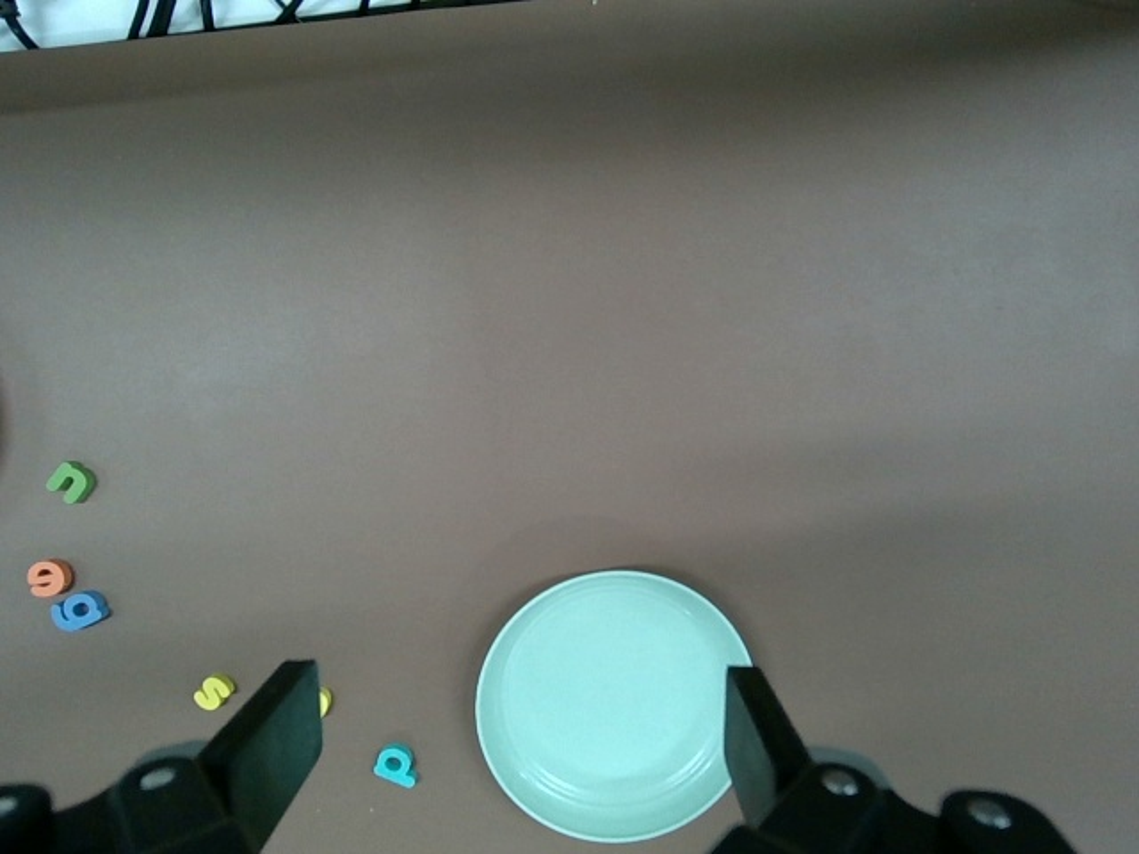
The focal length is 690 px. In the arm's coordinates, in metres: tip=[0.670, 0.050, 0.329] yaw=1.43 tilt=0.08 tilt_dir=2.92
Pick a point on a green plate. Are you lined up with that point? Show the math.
Green plate: at (614, 703)
Going straight down, the gripper lands at: (551, 496)
Gap right in the image ≈ 0.044 m
Gap up in the image ≈ -0.153 m
Image right, in the arm's axes = (cos(yaw), sin(yaw)) = (cos(1.43), sin(1.43)) = (0.140, 0.990)
Image up, in the arm's axes = (-sin(yaw), cos(yaw)) = (-0.990, 0.140)
Move = gap right × image right + gap up × image up = 0.044 × (0.140, 0.990) + (-0.153) × (-0.990, 0.140) = (0.158, 0.022) m
Target = tip + move = (0.670, 0.050) + (0.158, 0.022) = (0.828, 0.072) m
Distance to move = √(0.158² + 0.022²) = 0.160 m
Lined up (within 0.02 m)? 0.160 ≥ 0.02, so no
